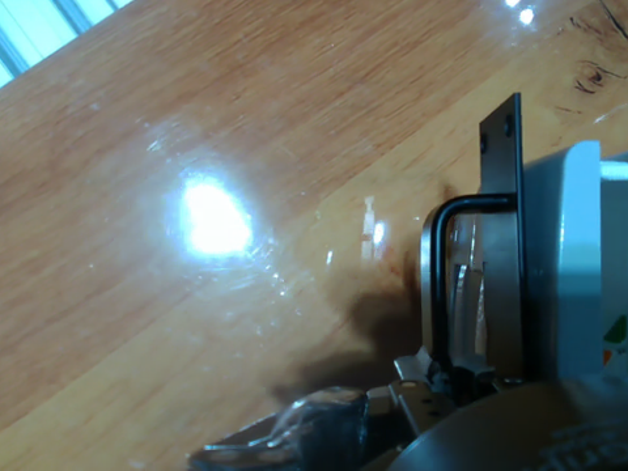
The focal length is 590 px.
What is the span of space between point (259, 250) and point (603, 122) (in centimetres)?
23.9

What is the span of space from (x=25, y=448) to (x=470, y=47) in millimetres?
363

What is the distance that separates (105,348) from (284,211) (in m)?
0.134

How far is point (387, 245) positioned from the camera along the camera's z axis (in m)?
0.370

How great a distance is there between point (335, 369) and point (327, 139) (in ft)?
0.470

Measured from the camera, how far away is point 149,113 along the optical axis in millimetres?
364

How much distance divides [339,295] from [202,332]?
0.086 m

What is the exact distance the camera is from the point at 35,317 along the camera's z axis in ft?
1.162

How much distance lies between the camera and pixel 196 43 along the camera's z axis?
1.208 feet

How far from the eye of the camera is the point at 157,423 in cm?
35.6

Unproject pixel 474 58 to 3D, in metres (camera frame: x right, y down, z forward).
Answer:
(0.103, -0.114, 0.380)

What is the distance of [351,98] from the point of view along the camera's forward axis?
1.224ft

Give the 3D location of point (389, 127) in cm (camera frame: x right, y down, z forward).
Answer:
(4.8, -6.8, 37.4)

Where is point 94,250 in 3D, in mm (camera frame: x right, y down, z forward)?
(-130, 9, 358)

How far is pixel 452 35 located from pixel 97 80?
0.728 ft

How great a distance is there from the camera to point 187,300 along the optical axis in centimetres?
36.1

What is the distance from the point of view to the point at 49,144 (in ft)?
1.179

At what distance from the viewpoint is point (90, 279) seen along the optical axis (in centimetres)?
35.7
